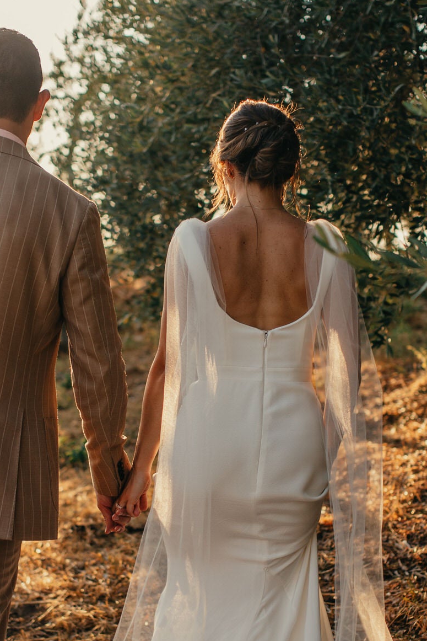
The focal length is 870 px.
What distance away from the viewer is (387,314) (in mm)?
4394

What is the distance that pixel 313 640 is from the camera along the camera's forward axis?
2.89 metres

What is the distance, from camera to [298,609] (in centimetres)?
295

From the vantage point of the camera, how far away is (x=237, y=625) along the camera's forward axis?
2924mm

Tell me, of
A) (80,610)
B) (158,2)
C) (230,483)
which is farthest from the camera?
(158,2)

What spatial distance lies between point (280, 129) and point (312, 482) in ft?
4.15

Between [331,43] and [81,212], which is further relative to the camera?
[331,43]

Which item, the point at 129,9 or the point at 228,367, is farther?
the point at 129,9

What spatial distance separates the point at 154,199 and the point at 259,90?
1.55 metres

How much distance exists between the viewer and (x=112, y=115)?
7.50 metres

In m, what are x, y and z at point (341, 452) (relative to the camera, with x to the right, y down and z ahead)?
(0.45, 0.46, 2.99)

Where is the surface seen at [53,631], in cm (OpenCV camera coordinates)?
(-97, 188, 508)

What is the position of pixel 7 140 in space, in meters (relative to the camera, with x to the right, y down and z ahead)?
(-0.73, -0.63, 3.15)

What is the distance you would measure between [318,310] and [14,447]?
117 centimetres

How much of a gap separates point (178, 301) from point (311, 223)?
0.54 metres

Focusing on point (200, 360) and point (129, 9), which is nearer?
point (200, 360)

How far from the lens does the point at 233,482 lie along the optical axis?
298 cm

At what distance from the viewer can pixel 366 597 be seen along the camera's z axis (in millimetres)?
2804

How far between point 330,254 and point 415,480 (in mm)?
3291

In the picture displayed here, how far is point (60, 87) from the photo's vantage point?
10171mm

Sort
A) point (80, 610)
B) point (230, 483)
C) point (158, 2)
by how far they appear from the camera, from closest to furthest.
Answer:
1. point (230, 483)
2. point (80, 610)
3. point (158, 2)

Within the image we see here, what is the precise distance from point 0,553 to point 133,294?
6.11 metres

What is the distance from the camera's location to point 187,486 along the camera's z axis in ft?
9.80
